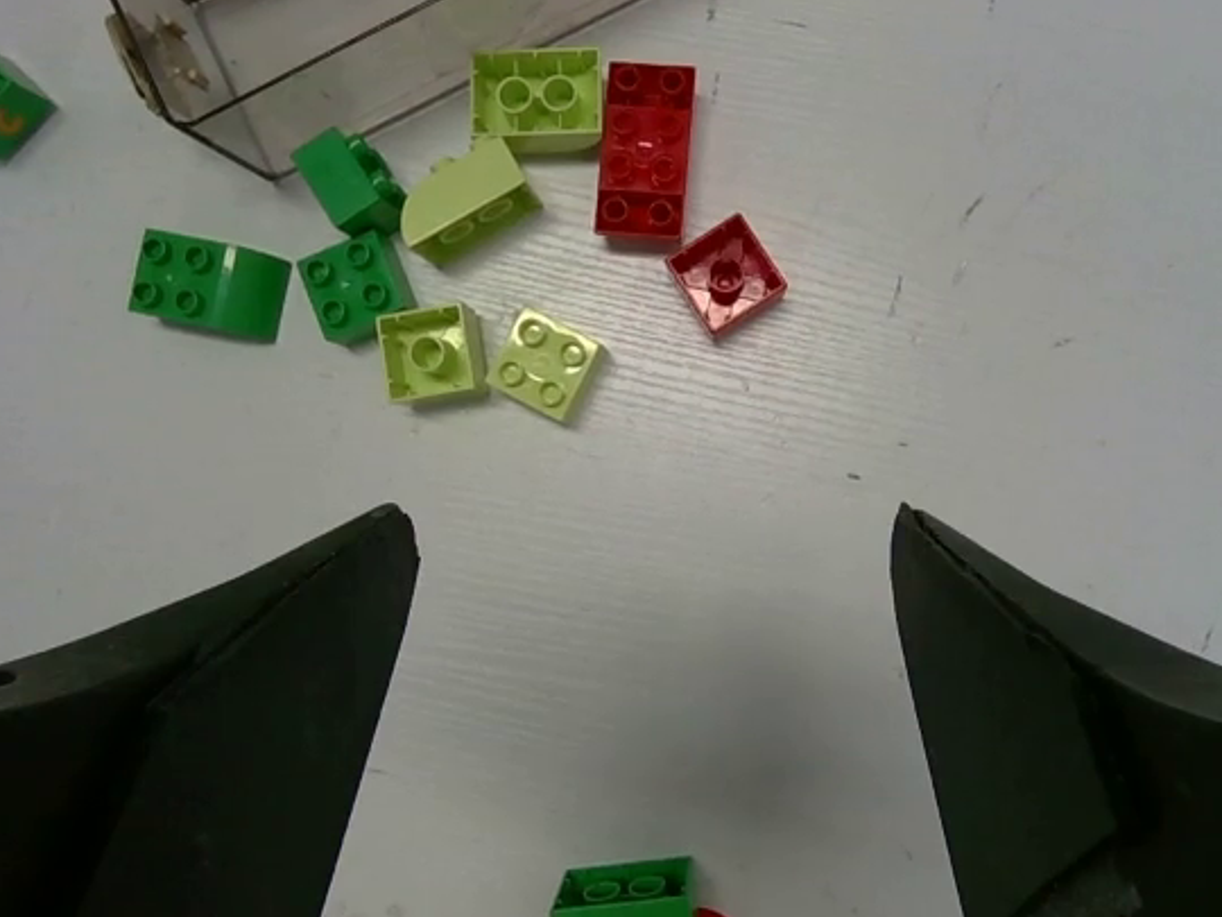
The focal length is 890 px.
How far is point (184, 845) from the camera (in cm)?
8.2
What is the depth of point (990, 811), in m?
0.102
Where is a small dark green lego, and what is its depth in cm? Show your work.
Position in the image: (207, 286)
Edges: (200, 330), (219, 244)
Apparent size = sqrt((219 - 200)**2 + (330 - 244)**2) = 88 px
Real size ~ 3.2 cm
Distance from the camera = focal length * real size / apparent size = 890 * 3.2 / 88 = 32.4 cm
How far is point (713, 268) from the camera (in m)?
0.320
